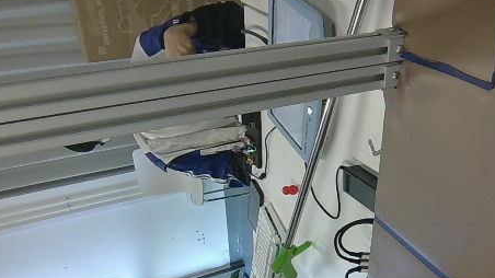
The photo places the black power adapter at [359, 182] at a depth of 33.3 inches.
